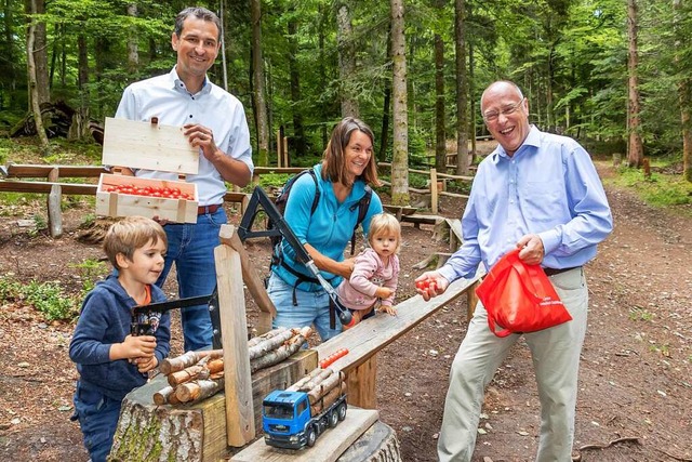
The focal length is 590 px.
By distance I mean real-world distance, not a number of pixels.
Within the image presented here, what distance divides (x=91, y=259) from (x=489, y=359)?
6.31 meters

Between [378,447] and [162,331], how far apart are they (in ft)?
4.30

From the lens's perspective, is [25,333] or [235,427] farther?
[25,333]

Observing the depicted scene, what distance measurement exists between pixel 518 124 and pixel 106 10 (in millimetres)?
14267

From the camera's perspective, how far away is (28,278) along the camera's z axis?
23.5ft

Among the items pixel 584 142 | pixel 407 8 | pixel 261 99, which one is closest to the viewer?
pixel 407 8

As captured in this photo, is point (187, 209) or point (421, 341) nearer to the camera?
point (187, 209)

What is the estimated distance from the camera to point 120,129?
2938 mm

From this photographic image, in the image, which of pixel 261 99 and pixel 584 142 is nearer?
pixel 261 99

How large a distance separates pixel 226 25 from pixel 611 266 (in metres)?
16.3

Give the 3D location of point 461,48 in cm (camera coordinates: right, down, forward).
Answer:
(373, -592, 1911)

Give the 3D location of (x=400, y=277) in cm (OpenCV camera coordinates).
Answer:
(83, 71, 898)

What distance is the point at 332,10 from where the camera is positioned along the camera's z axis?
50.1 ft

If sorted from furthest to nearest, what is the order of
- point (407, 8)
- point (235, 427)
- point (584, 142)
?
1. point (584, 142)
2. point (407, 8)
3. point (235, 427)

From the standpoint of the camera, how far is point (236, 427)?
2314mm

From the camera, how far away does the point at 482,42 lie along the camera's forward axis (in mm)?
22391

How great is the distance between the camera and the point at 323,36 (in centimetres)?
2317

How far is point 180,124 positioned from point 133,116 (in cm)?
27

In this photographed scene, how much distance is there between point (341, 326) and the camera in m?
4.38

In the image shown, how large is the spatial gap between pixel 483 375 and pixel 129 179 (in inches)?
90.0

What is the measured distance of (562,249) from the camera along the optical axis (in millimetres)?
3273

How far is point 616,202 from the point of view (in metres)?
19.8

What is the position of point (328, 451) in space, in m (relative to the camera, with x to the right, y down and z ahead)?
(-0.07, 0.83, 2.23)
